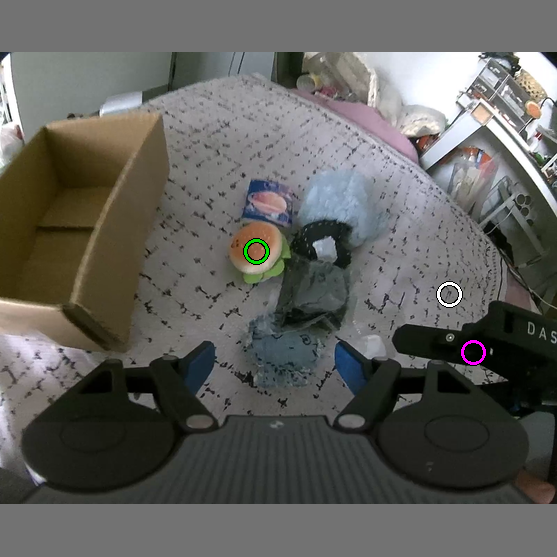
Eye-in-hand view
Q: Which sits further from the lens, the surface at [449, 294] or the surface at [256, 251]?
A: the surface at [449, 294]
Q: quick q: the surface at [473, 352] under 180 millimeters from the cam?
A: yes
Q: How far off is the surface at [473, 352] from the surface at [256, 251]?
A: 169 millimeters
